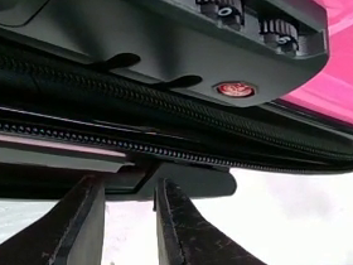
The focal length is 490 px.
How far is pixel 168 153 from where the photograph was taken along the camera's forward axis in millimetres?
175

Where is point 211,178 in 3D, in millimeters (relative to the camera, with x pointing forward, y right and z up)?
(202, 14, -19)

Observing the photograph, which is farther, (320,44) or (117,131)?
(117,131)

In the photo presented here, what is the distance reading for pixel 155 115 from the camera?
163 mm

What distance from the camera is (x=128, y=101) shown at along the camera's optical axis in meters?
0.153

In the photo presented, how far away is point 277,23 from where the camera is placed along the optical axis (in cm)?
11.3

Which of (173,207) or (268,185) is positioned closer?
(173,207)

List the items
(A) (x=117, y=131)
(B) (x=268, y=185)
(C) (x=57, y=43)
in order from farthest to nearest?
(B) (x=268, y=185) > (A) (x=117, y=131) > (C) (x=57, y=43)

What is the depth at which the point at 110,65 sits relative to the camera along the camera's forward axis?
0.120 meters

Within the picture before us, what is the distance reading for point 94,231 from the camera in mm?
124

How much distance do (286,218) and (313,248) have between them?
42 mm

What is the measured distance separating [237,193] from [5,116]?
0.242m

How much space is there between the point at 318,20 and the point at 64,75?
6.8 centimetres

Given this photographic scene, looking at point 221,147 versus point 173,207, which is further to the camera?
point 221,147

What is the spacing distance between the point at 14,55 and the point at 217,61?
5.3cm

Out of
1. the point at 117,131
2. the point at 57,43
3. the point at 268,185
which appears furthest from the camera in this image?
the point at 268,185

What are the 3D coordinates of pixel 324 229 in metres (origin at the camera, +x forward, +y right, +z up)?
(0.432, 0.127, -0.083)

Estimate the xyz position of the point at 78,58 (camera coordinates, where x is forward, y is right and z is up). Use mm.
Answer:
(117, -23, 18)

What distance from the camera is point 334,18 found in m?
0.126

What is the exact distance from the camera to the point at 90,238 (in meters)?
0.117

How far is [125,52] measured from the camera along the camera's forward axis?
11.2 cm

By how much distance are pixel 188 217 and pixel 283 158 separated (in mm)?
108
